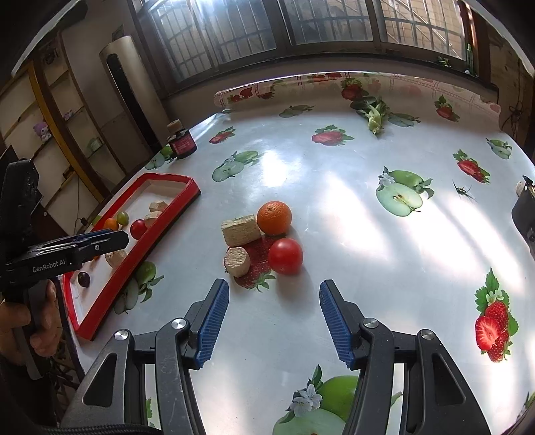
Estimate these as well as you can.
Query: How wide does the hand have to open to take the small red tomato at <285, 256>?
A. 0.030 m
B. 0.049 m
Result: A.
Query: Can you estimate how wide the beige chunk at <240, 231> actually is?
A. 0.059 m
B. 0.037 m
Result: B.
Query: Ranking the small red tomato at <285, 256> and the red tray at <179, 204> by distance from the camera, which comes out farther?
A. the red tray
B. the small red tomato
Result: A.
